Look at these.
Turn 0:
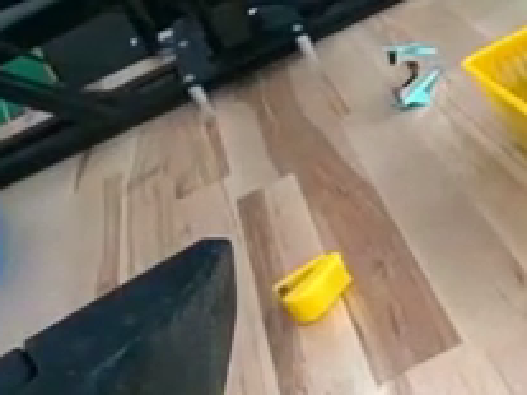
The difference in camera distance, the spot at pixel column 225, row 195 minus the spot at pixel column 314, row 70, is -115mm.
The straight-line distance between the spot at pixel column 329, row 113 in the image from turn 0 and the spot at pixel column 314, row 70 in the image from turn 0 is 93mm.
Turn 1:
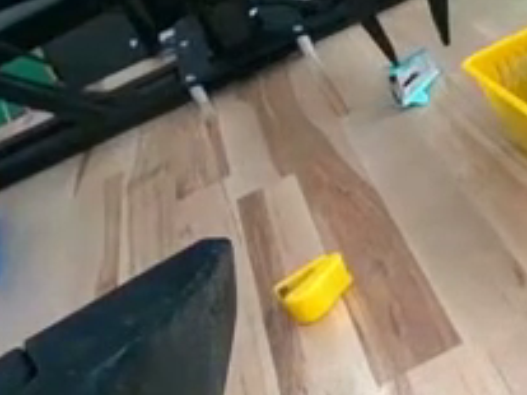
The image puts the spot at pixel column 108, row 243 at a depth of 619mm.
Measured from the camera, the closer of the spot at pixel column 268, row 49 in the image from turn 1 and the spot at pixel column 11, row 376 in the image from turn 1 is the spot at pixel column 11, row 376 in the image from turn 1.
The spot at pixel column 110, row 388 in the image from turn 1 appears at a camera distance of 75mm.
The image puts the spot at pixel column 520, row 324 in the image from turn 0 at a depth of 367mm.
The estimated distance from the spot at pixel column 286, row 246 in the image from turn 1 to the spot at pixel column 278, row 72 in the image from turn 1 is 274mm.
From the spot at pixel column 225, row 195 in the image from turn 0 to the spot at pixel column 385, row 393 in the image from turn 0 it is 257mm.
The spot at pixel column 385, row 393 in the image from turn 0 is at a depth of 373mm.
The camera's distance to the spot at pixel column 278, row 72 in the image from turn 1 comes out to 746mm.
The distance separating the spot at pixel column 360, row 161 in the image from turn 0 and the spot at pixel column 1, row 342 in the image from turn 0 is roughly 257mm.
